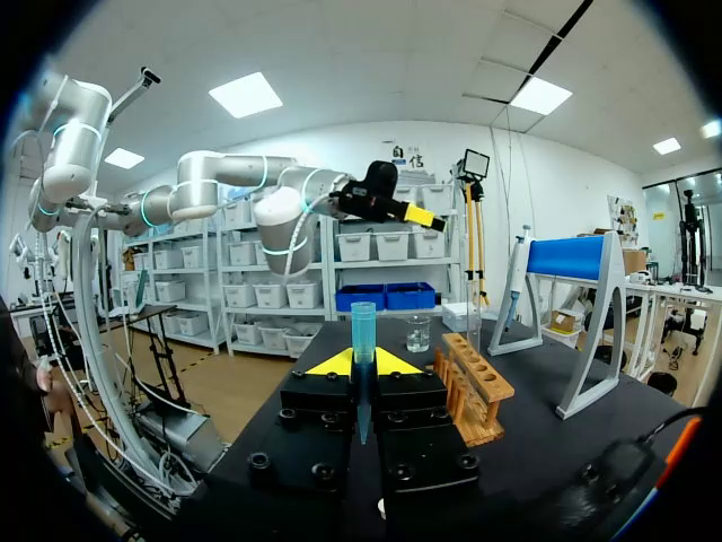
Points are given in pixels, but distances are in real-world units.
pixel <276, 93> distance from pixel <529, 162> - 316cm
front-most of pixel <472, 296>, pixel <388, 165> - pixel <472, 296>
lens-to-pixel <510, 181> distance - 245cm
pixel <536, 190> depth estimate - 243cm
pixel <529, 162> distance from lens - 242cm
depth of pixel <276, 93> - 178cm
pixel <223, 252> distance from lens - 239cm
